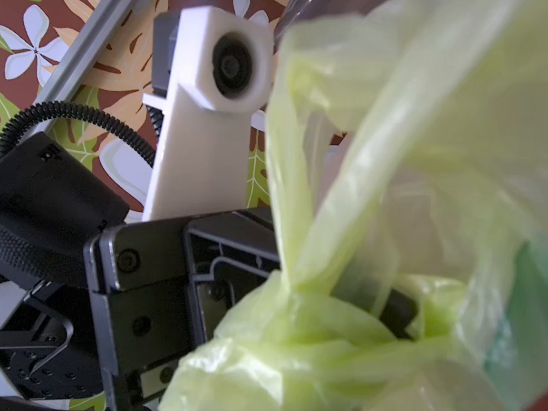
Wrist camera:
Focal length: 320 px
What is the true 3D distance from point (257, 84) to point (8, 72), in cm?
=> 52.9
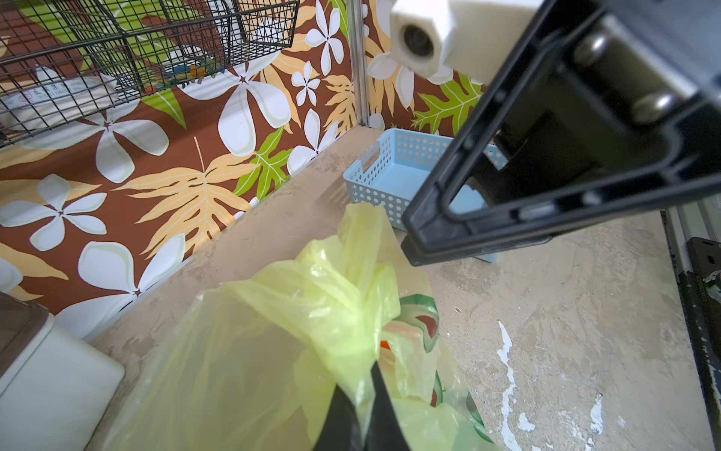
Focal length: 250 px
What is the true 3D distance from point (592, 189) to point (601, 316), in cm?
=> 39.5
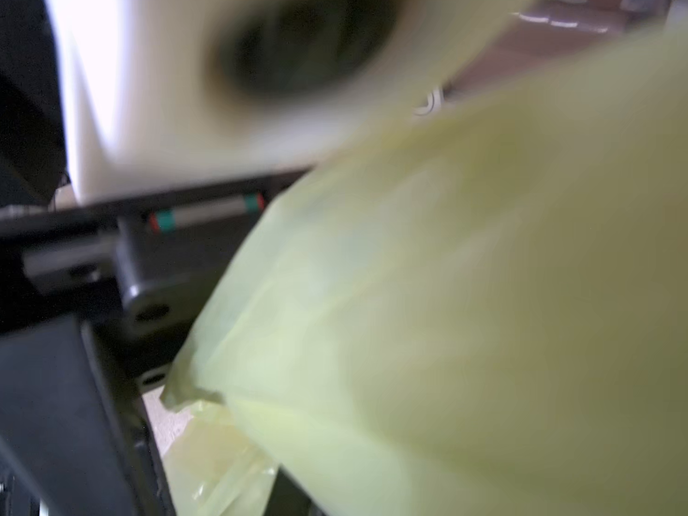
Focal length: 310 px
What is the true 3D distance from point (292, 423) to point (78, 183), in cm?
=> 7.3
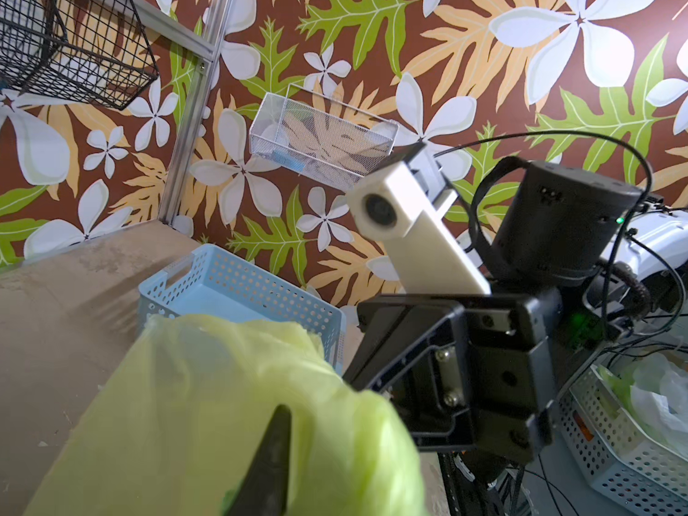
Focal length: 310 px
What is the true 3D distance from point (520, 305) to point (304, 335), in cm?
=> 10.1
